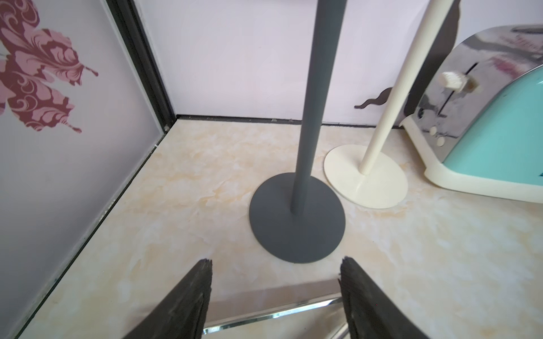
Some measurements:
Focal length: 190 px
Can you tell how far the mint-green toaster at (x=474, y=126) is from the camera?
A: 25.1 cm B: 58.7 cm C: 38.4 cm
A
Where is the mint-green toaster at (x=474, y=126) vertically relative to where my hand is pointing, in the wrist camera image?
1.5 cm up.
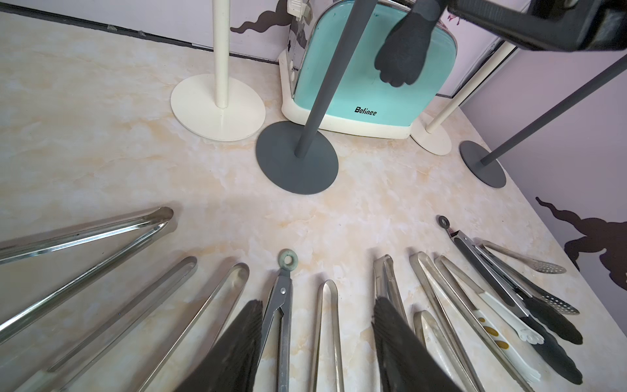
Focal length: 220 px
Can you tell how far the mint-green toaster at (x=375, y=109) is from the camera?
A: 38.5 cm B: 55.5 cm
A
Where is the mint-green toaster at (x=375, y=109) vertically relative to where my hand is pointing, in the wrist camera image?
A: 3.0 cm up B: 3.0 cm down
A
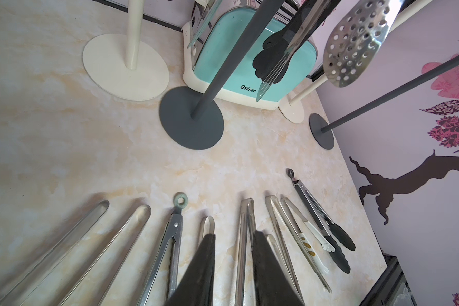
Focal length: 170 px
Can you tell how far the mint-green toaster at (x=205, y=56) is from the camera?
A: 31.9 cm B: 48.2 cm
A
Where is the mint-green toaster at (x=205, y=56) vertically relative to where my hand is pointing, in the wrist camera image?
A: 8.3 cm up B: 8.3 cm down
A
